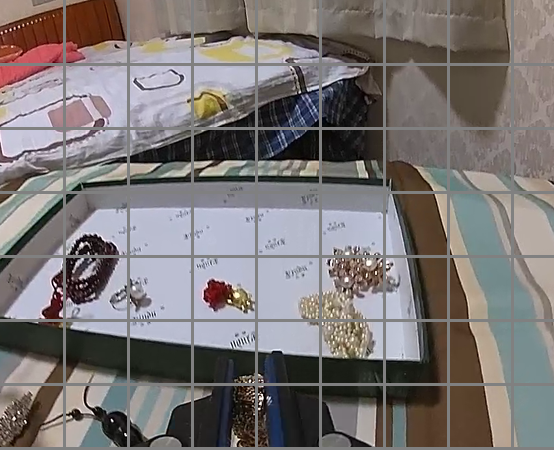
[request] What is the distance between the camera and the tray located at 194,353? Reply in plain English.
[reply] Roughly 20.3 cm.
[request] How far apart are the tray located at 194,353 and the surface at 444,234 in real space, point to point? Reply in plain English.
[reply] Approximately 24.0 cm.
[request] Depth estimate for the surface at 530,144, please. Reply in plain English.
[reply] Around 71.7 cm.
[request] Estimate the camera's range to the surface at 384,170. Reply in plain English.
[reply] 46.4 cm or so.
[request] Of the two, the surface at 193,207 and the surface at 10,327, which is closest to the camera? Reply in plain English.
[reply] the surface at 10,327
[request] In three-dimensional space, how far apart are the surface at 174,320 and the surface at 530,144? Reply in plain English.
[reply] Best guess: 80.3 cm.
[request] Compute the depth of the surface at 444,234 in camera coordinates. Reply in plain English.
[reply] 33.2 cm or so.
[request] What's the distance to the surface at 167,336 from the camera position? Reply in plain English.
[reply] That's 25.3 cm.
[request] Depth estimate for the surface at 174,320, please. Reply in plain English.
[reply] Maybe 26.6 cm.
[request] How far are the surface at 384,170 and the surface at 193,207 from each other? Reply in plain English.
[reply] Around 22.7 cm.
